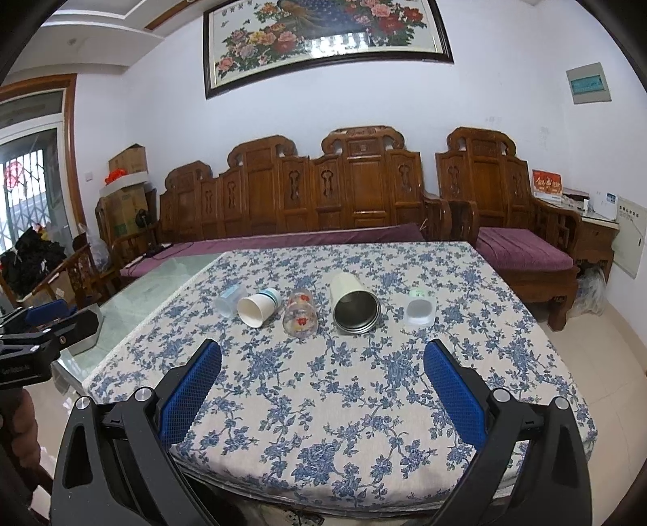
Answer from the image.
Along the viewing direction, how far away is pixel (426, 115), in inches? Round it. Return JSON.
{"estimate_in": 49}
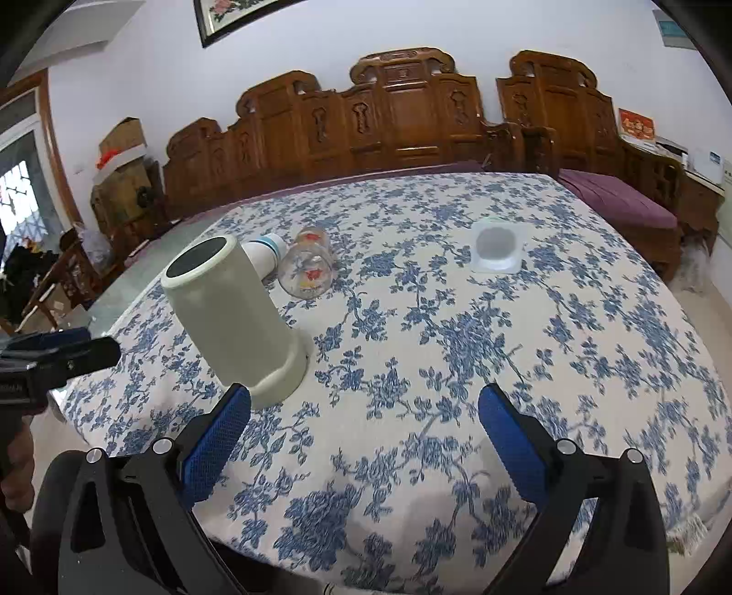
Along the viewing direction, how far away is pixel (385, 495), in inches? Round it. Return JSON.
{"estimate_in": 6}
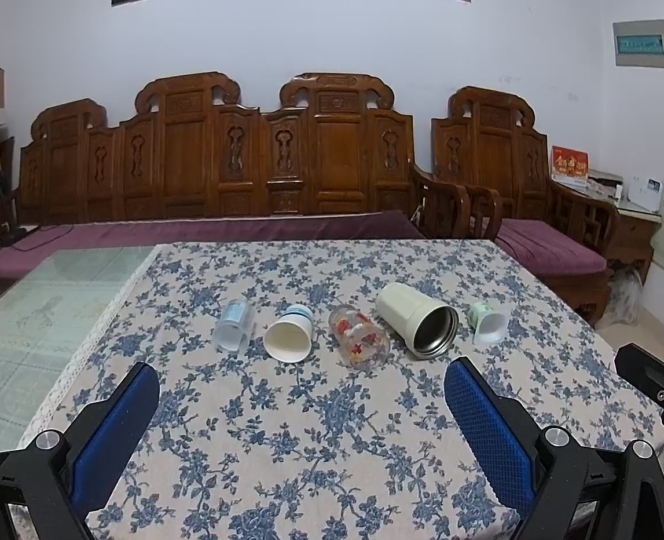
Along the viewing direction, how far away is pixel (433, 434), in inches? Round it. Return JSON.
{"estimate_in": 16}
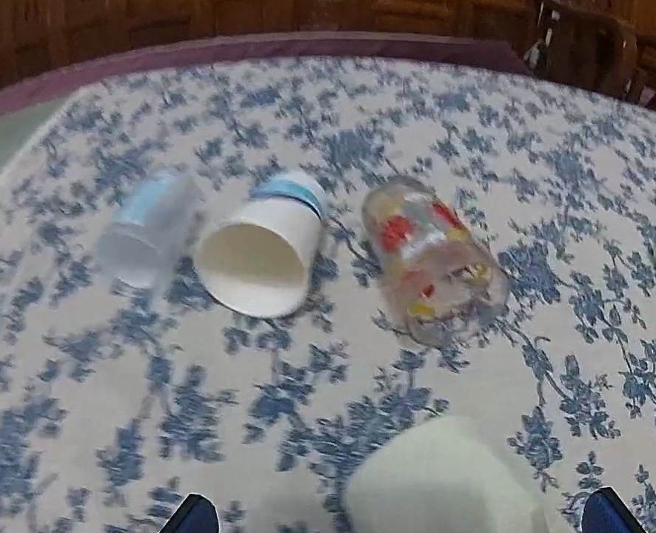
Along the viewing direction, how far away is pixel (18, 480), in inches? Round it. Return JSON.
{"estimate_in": 8}
